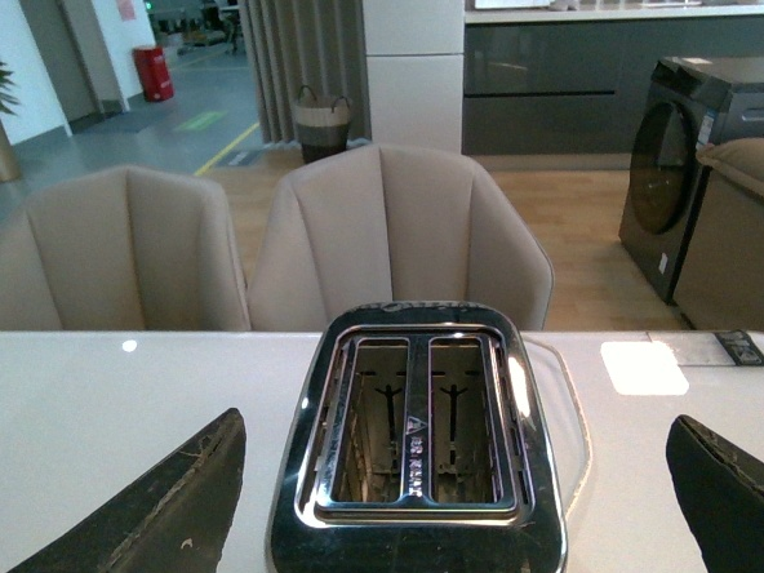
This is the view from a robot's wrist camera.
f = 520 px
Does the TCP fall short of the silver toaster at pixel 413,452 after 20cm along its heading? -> no
